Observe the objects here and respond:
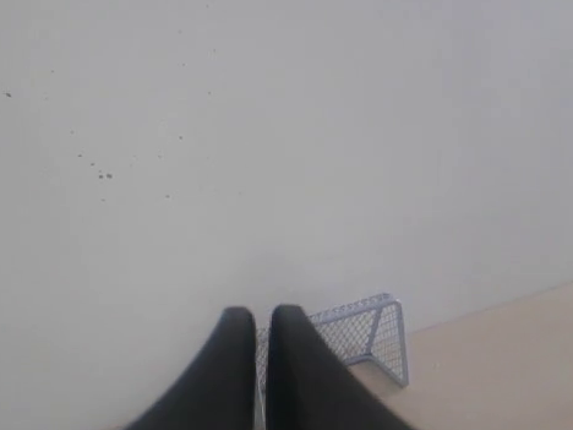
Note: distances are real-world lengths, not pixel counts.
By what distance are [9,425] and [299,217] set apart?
433mm

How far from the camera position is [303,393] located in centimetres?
8.2

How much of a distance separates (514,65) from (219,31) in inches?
16.64

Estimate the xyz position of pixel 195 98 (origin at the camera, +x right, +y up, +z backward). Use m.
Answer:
(-0.107, 0.136, -0.703)

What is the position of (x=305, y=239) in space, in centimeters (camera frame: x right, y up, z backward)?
(2.5, -3.3, -80.1)

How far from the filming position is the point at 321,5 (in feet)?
2.409

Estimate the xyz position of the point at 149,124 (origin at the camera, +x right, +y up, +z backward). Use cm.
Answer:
(-15.8, 10.5, -69.0)

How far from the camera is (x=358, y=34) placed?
29.94 inches

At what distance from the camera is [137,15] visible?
0.660 m

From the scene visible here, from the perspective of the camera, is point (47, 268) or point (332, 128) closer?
point (47, 268)

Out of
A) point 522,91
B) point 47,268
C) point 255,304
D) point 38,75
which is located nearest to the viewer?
point 38,75

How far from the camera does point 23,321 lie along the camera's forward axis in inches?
27.02

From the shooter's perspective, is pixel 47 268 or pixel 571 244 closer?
pixel 47 268

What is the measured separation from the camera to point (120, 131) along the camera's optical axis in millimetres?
680

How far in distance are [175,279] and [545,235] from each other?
58.0 cm

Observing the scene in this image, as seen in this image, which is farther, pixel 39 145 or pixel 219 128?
pixel 219 128

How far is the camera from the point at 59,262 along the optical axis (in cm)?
68.7

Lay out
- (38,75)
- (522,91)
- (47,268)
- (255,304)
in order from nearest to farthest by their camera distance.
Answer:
(38,75), (47,268), (255,304), (522,91)

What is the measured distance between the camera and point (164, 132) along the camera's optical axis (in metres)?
0.699

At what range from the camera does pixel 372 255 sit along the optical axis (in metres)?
0.846

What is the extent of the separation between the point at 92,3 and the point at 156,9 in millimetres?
68

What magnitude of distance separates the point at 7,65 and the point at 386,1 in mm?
452

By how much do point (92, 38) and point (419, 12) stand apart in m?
0.408
